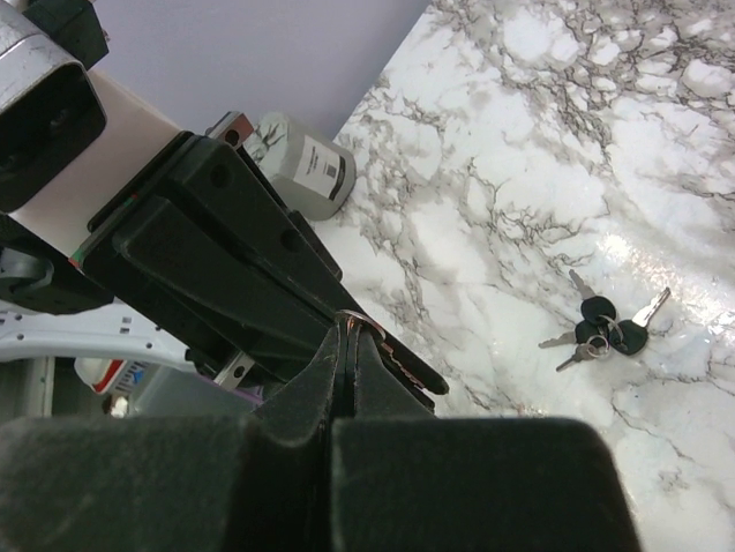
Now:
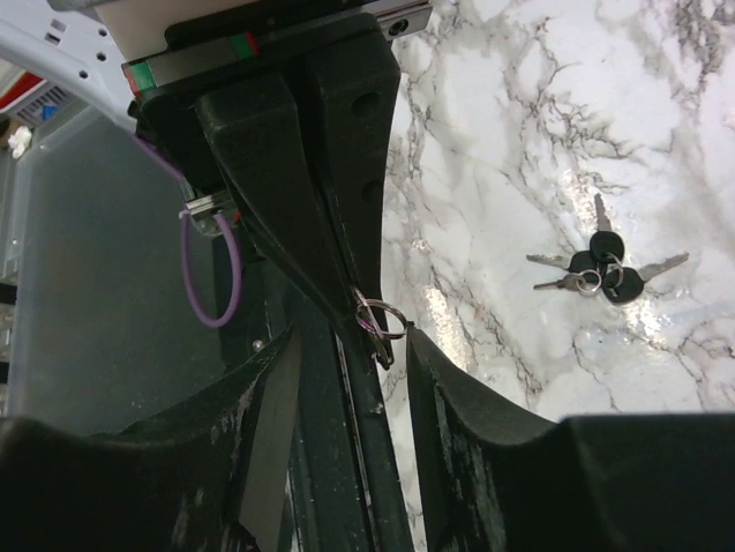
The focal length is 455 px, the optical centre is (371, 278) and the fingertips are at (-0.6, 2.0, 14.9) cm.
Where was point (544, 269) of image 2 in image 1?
[557, 351]
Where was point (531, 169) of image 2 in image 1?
[510, 272]
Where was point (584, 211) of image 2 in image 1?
[567, 289]
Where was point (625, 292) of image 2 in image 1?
[634, 343]
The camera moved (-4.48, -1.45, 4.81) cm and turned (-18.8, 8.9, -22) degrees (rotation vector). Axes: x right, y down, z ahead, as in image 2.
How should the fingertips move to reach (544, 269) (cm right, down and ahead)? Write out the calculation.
Match in image 1: (557, 351)
Lens distortion: small
Corrected for the turn = (557, 351) rotated by (18.8, -8.9, 22) degrees = (467, 251)
Disparity in x = 467 - 544 = -77 px
Pixels from centre = 467 - 371 = 96 px
Depth = (focal length × move right - pixels from centre × move ahead) / disparity = (455 × (-4.48) - 96 × 4.81) / (-77) = (-2038.4 - 461.76) / (-77) = -2500.16 / (-77) = 32.5 cm
Right of the camera = (x - centre x) × depth / focal length = (544 - 371) × 32.5 / 455 = 12.4 cm
Down from the camera = (y - centre y) × depth / focal length = (269 - 278) × 32.5 / 455 = -0.6 cm
From the fingertips = (right, down, depth) - fingertips = (12.4, -0.6, 32.5) - (-0.6, 2.0, 14.9) = (13.0, -2.6, 17.6) cm
Between the fingers? no
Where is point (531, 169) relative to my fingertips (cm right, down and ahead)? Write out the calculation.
Match in image 1: (510, 272)
Lens distortion: small
Corrected for the turn = (510, 272) rotated by (18.8, -8.9, 22) degrees = (462, 164)
Disparity in x = 462 - 531 = -69 px
Pixels from centre = 462 - 371 = 91 px
Depth = (focal length × move right - pixels from centre × move ahead) / disparity = (455 × (-4.48) - 91 × 4.81) / (-69) = (-2038.4 - 437.71) / (-69) = -2476.11 / (-69) = 35.9 cm
Right of the camera = (x - centre x) × depth / focal length = (531 - 371) × 35.9 / 455 = 12.6 cm
Down from the camera = (y - centre y) × depth / focal length = (169 - 278) × 35.9 / 455 = -8.6 cm
From the fingertips = (right, down, depth) - fingertips = (12.6, -8.6, 35.9) - (-0.6, 2.0, 14.9) = (13.2, -10.6, 21.0) cm
Between the fingers? no
